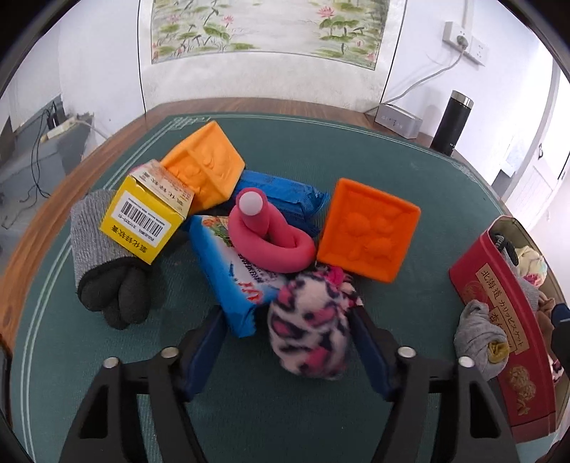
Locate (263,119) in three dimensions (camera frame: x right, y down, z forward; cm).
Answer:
(-4.7, -24.6, 35.8)

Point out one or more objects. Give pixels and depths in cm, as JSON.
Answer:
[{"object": "grey-black glove", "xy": [107, 271], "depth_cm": 9.8}, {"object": "pink knotted tube", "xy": [271, 232], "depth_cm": 12.9}, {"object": "blue snack packet", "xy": [232, 274], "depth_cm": 11.2}, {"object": "yellow box", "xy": [143, 221], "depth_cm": 10.5}, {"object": "pink leopard-print sock roll", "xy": [310, 324], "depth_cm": 8.9}]

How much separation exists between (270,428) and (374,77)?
2.379 ft

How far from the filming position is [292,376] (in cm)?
11.3

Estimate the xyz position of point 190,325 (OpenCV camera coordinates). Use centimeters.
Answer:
(-6.2, 4.8, 12.4)

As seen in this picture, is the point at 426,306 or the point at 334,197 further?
the point at 426,306

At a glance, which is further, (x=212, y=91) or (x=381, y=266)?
(x=212, y=91)

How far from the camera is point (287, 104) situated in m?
0.469

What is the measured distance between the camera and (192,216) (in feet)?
0.446

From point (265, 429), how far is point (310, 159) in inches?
11.27

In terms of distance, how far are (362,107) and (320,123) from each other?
268 mm

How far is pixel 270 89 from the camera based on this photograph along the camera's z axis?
490 millimetres

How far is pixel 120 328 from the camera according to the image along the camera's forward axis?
3.93 inches

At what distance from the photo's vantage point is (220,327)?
0.326 ft

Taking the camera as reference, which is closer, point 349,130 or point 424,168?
point 424,168

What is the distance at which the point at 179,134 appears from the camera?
299mm

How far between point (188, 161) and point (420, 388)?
0.584ft

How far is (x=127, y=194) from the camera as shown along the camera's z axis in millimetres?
94
